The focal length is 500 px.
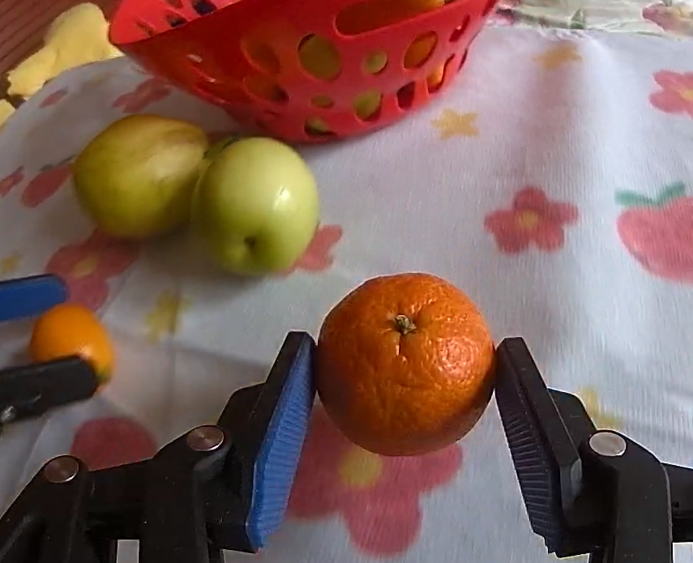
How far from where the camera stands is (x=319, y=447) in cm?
15.3

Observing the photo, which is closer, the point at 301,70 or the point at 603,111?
the point at 301,70

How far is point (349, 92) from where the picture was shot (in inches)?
7.69

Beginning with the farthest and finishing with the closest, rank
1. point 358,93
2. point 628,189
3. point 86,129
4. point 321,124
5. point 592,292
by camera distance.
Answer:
point 86,129 > point 321,124 > point 358,93 > point 628,189 > point 592,292

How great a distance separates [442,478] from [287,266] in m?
0.095

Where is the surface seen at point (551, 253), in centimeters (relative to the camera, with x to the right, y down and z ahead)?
(7.4, -0.9, 17.1)

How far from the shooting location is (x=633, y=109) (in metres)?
0.206

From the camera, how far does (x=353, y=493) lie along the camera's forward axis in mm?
141

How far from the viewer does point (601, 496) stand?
0.068 m

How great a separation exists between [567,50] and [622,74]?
3.7 centimetres

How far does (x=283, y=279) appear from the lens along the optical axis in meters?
0.199

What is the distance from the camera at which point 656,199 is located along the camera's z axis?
6.79 inches

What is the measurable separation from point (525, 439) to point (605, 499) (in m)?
0.025

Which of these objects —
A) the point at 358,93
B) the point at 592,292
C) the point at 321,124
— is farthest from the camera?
the point at 321,124

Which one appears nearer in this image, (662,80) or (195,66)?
(195,66)

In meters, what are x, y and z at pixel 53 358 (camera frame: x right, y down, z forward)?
(-0.104, 0.030, 0.153)

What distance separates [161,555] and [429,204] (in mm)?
172

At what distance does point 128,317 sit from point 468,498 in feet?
0.516

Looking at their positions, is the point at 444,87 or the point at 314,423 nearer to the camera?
the point at 314,423

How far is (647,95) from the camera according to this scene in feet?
0.689

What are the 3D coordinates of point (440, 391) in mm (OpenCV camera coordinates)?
(20, 24, 104)

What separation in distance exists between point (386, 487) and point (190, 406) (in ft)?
0.253

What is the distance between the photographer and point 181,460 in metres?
0.078
